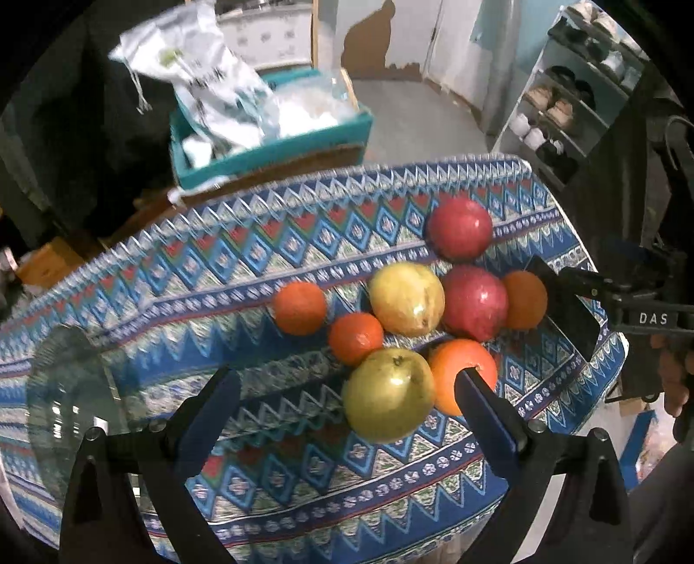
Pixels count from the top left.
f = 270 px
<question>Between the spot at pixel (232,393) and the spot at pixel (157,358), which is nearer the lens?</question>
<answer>the spot at pixel (232,393)</answer>
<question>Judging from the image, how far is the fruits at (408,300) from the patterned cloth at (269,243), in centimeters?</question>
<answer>15.1 cm</answer>
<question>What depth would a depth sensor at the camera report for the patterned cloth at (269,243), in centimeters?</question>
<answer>26.1 cm</answer>
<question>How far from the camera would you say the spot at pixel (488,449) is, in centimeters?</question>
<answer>7.3 cm</answer>
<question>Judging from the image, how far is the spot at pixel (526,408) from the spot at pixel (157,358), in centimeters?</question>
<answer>36.2 cm</answer>
